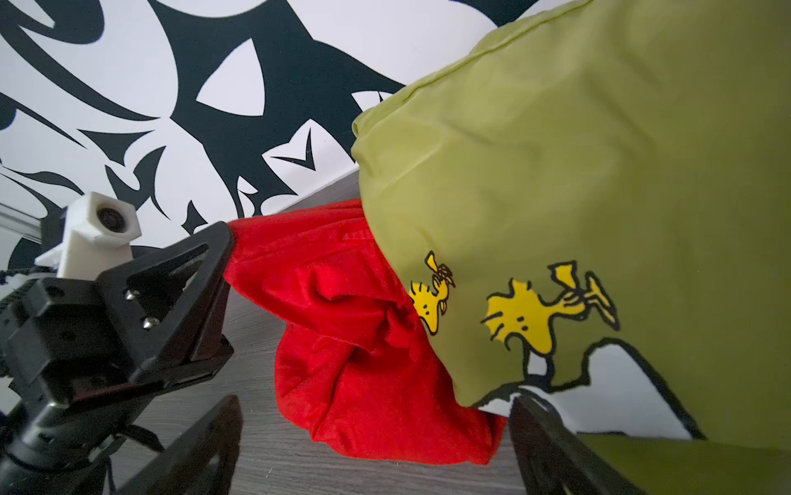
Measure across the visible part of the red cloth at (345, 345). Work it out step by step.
True size ≈ 17.4 cm
Edges: (259, 217), (425, 463)
Size in pixels = √((425 − 259)² + (463 − 217)²) = 297 px
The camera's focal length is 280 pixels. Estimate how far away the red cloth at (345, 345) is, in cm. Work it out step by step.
Distance = focal length × true size / size in pixels = 280 × 17.4 / 297 = 16.4 cm
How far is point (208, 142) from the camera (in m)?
0.40
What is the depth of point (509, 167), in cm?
15.8
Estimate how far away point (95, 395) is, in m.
0.13
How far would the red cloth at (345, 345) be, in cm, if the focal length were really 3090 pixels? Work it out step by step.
Distance = focal length × true size / size in pixels = 3090 × 17.4 / 297 = 181.0 cm
